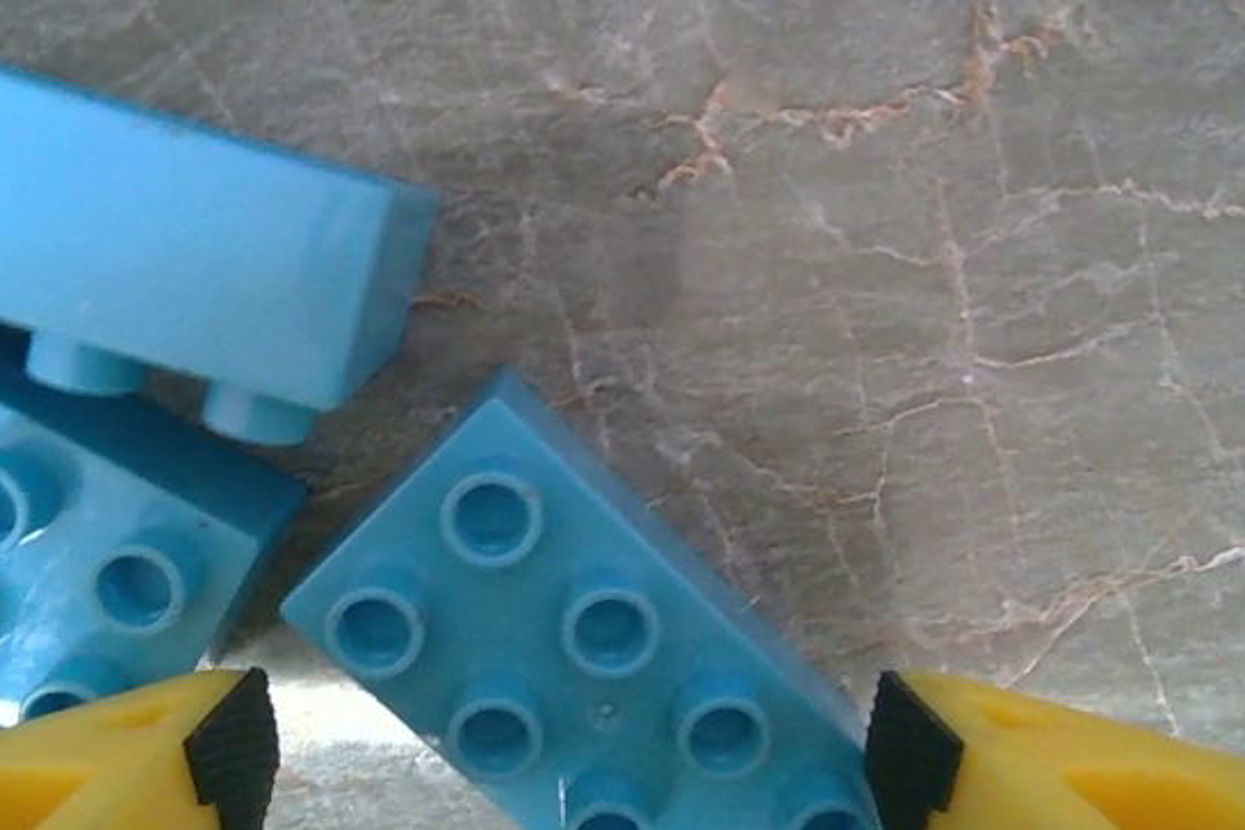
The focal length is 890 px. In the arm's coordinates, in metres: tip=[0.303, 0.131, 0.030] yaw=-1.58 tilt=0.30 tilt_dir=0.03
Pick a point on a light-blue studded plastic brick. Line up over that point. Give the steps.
Light-blue studded plastic brick: at (509, 600)
Going straight down, the gripper lands at: (571, 710)
Gap right in the image ≈ -0.006 m
Gap up in the image ≈ 0.014 m
Image right, in the arm's axes = (cos(yaw), sin(yaw)) = (cos(-1.58), sin(-1.58)) = (-0.009, -1.000)
Image up, in the arm's axes = (-sin(yaw), cos(yaw)) = (1.000, -0.009)
Move = gap right × image right + gap up × image up = -0.006 × (-0.009, -1.000) + 0.014 × (1.000, -0.009) = (0.014, 0.006) m
Target = tip + move = (0.303, 0.131) + (0.014, 0.006) = (0.317, 0.137) m
Distance to move = √(0.014² + 0.006²) = 0.015 m
Lined up to begin with (within 0.02 m)? 0.015 < 0.02, so yes
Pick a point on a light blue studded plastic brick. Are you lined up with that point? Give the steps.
Light blue studded plastic brick: at (44, 552)
Going straight down, the gripper lands at: (571, 710)
Gap right in the image ≈ -0.052 m
Gap up in the image ≈ 0.019 m
Image right, in the arm's axes = (cos(yaw), sin(yaw)) = (cos(-1.58), sin(-1.58)) = (-0.009, -1.000)
Image up, in the arm's axes = (-sin(yaw), cos(yaw)) = (1.000, -0.009)
Move = gap right × image right + gap up × image up = -0.052 × (-0.009, -1.000) + 0.019 × (1.000, -0.009) = (0.019, 0.052) m
Target = tip + move = (0.303, 0.131) + (0.019, 0.052) = (0.322, 0.183) m
Distance to move = √(0.019² + 0.052²) = 0.055 m
Lined up (within 0.02 m)? 0.055 ≥ 0.02, so no
